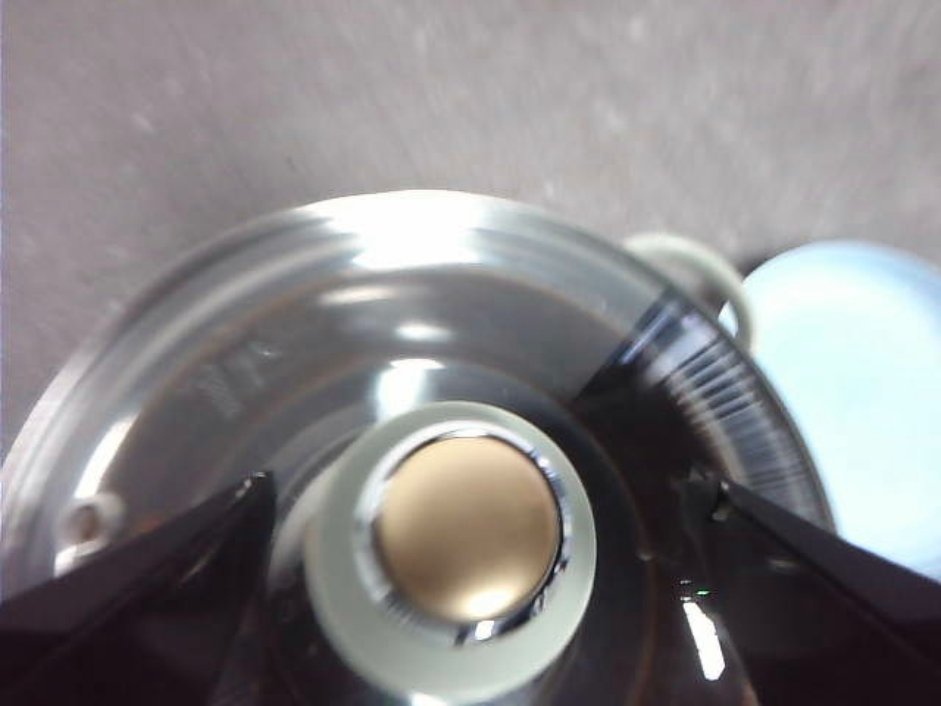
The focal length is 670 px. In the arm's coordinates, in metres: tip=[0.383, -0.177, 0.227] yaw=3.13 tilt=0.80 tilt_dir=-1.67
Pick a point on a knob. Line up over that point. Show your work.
Knob: at (458, 553)
Where the gripper would land: (480, 528)
Gap right in the image ≈ -0.005 m
Gap up in the image ≈ -0.005 m
Image right, in the arm's axes = (cos(yaw), sin(yaw)) = (cos(3.13), sin(3.13)) = (-1.000, 0.012)
Image up, in the arm's axes = (-sin(yaw), cos(yaw)) = (-0.012, -1.000)
Move = gap right × image right + gap up × image up = -0.005 × (-1.000, 0.012) + (-0.005) × (-0.012, -1.000) = (0.005, 0.005) m
New position = tip + move = (0.383, -0.177) + (0.005, 0.005) = (0.388, -0.172) m
Distance to move = √(0.005² + 0.005²) = 0.007 m
Lined up before the move (within 0.02 m)? 0.007 < 0.02, so yes
